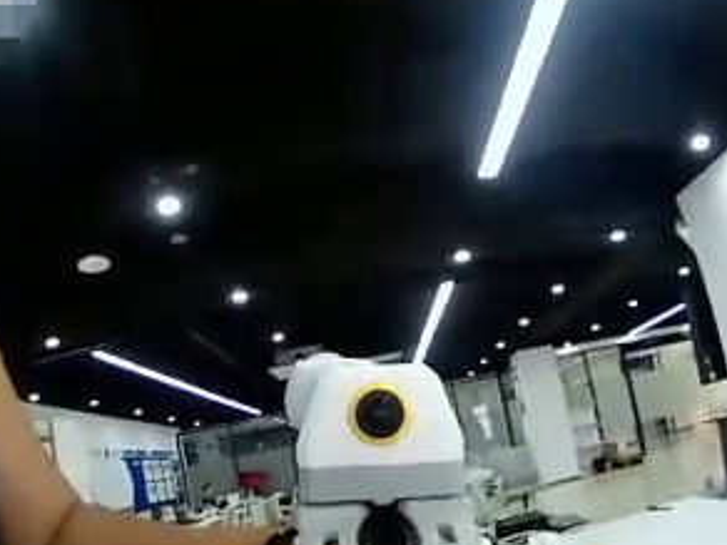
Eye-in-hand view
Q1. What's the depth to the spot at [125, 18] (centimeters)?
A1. 183.7 centimeters

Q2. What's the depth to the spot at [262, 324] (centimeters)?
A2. 477.2 centimeters

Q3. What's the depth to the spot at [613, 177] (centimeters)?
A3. 326.0 centimeters

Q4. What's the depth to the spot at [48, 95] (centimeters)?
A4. 207.8 centimeters

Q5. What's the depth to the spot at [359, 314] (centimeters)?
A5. 487.7 centimeters

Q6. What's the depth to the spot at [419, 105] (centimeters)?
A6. 260.7 centimeters

